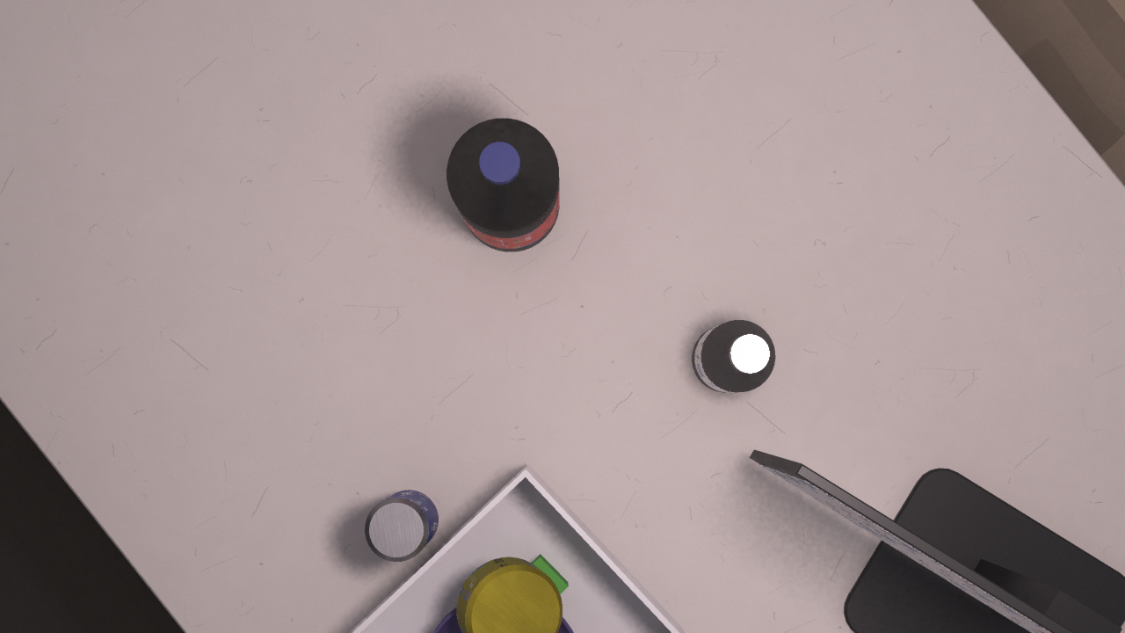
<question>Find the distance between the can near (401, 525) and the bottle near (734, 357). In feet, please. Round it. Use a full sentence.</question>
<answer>The distance from the can near (401, 525) to the bottle near (734, 357) is 1 foot.</answer>
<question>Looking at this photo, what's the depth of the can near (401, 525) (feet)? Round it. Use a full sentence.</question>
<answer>Along the camera's viewing axis, the can near (401, 525) is 5 feet out.</answer>
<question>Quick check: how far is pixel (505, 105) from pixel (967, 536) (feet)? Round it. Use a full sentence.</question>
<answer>As the crow flies, pixel (505, 105) to pixel (967, 536) is 2 feet.</answer>
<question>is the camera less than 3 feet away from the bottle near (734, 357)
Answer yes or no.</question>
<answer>No</answer>
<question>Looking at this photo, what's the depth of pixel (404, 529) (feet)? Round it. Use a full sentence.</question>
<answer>The distance from the camera to pixel (404, 529) is 5 feet.</answer>
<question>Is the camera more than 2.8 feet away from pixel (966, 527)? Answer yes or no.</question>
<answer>Yes</answer>
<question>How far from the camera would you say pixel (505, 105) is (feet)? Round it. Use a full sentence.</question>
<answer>The estimated depth of pixel (505, 105) from the camera is 6 feet.</answer>
